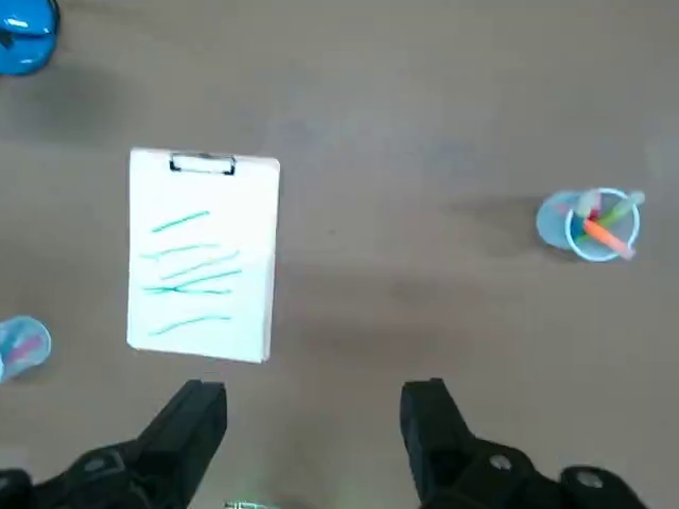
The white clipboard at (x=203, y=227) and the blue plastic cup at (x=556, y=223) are 49.8 centimeters apart.
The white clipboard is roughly 22.1 centimeters across.
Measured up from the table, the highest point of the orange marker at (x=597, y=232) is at 10.6 centimeters.
